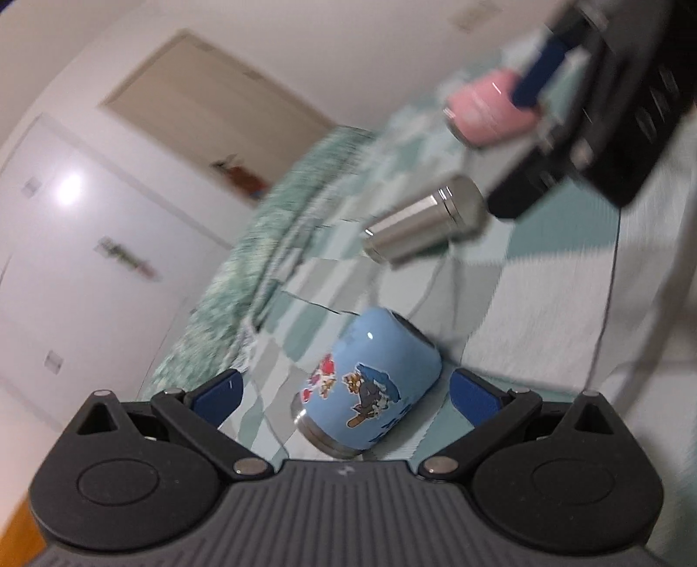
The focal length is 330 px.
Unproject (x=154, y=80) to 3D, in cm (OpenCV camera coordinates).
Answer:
(-137.8, -150.3, 165.4)

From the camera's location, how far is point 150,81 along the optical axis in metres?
1.643

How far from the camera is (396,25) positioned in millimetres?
1280

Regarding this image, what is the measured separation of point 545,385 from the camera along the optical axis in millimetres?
151

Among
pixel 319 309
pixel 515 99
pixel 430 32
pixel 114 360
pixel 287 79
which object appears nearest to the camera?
pixel 515 99

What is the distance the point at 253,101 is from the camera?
6.472 ft

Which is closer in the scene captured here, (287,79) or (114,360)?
(114,360)

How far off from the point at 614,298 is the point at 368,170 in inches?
28.32

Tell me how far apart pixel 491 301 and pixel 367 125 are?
229.0 cm

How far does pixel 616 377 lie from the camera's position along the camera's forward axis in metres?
0.102

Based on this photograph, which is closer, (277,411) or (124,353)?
(277,411)

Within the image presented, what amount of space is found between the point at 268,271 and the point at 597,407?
817 mm

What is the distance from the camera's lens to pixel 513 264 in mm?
225

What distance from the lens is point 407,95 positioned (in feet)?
5.708

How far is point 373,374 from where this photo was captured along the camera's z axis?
0.208 m

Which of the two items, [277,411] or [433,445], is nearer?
[433,445]

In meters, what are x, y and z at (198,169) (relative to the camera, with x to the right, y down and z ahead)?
(-0.955, -0.785, 1.837)

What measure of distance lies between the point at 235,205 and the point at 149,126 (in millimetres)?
870

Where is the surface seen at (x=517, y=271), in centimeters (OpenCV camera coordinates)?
(12.6, -1.5, 21.8)

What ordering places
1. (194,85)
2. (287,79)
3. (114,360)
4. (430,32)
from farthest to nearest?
(287,79)
(194,85)
(114,360)
(430,32)

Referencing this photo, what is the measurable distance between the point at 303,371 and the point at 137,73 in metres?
2.514

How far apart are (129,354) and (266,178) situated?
4.719 ft

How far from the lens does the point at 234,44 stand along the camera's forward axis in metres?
1.818
